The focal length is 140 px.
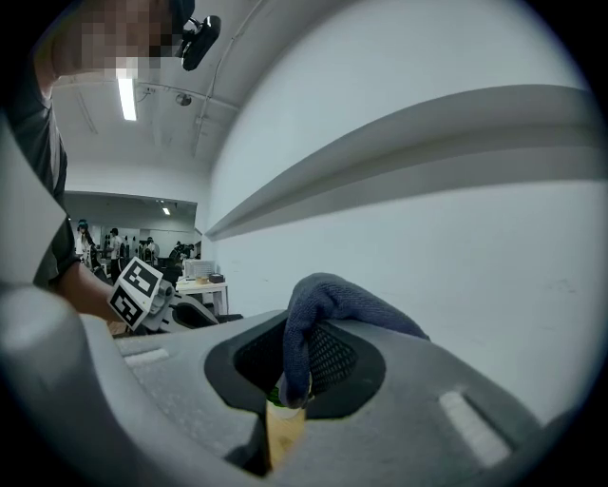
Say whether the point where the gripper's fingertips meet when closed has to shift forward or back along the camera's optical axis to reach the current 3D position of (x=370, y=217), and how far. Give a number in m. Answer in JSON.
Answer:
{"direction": "forward", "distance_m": 0.326}

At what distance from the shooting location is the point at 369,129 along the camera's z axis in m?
0.290

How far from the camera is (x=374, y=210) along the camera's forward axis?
0.423 meters

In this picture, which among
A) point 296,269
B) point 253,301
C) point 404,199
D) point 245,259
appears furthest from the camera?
point 245,259

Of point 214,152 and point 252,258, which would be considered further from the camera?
point 214,152

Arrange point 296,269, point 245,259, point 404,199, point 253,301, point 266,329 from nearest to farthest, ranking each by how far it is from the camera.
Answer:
point 266,329
point 404,199
point 296,269
point 253,301
point 245,259

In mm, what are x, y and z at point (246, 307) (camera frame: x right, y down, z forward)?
(-486, 612, 1166)

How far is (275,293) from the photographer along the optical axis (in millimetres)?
821

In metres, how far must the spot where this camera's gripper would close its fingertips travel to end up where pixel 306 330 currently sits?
0.030

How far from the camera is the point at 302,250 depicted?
66.4cm

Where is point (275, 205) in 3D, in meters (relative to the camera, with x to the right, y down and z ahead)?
(-0.159, -0.205, 0.859)

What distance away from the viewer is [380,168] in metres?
0.403

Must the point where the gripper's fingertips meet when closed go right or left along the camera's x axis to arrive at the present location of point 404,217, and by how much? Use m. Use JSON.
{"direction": "right", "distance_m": 0.302}

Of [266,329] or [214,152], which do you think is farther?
[214,152]

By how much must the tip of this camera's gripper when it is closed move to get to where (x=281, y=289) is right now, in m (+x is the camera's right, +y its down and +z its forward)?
(-0.101, 0.231, 0.672)

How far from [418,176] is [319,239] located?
41.1 cm

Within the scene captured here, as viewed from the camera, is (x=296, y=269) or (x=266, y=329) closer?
(x=266, y=329)

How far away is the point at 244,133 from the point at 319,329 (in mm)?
1441

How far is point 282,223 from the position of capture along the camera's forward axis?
2.598 feet

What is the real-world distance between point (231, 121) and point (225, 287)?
239.2cm

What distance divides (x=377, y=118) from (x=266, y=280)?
94.8 centimetres

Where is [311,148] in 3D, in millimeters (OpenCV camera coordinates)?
(33, -288, 412)

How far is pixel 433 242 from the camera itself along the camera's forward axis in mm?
295

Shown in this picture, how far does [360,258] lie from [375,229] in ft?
0.348

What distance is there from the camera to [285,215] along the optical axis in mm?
773

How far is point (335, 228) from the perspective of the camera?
53.2 centimetres

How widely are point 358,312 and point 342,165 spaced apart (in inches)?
20.26
